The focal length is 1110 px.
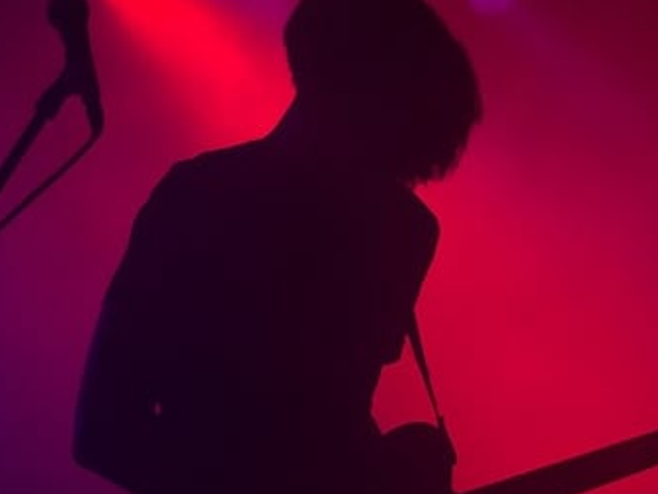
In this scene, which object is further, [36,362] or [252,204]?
[36,362]

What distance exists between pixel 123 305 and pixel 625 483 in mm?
5327

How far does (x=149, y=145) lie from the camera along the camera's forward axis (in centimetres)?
664

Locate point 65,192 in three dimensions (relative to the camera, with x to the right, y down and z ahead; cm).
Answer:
(-153, -32, 658)

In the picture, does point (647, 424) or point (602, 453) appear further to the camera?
point (647, 424)

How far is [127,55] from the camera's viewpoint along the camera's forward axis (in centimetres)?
665

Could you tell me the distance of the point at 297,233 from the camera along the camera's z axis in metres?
1.47

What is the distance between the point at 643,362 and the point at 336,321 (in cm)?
533

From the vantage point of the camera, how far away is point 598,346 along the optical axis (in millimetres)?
6512

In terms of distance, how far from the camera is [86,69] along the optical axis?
167cm

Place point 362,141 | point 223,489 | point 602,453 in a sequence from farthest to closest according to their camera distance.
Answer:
point 602,453 > point 362,141 > point 223,489

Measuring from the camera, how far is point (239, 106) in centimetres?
665

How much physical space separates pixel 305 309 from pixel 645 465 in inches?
39.9

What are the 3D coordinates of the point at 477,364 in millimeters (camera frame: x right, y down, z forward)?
(886, 700, 6575)

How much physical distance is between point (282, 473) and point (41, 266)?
214 inches

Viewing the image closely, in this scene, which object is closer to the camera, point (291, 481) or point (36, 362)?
point (291, 481)

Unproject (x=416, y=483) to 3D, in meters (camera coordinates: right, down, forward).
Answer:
(0.12, 0.33, 1.53)

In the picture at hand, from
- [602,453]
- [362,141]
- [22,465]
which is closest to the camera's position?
[362,141]

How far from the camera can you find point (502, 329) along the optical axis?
21.6 ft

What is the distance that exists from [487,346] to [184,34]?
2.59 m

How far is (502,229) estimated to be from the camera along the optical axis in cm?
663

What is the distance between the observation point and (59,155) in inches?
255

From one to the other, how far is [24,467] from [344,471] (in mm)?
5265
